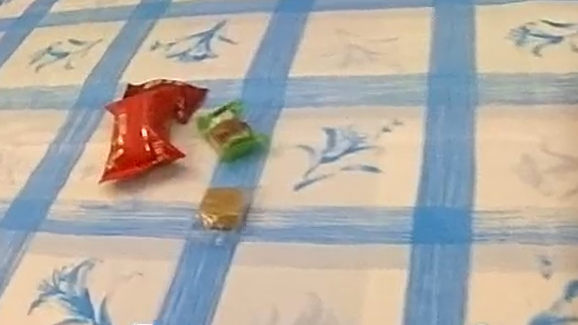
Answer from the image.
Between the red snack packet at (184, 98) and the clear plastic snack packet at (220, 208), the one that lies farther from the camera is the red snack packet.
